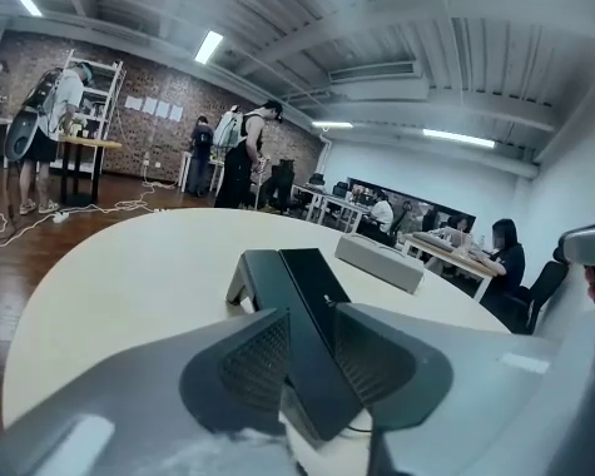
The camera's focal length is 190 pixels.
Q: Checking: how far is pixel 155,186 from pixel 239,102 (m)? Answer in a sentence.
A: It's about 2.59 m.
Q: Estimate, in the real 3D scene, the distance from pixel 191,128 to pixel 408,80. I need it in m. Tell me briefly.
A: roughly 4.05 m
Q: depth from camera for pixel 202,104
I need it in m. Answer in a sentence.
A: The depth is 3.20 m.
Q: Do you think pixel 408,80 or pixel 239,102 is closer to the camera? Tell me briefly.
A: Pixel 408,80, by the look of it.
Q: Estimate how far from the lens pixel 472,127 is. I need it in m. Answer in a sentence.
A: The camera is 2.21 m from pixel 472,127.
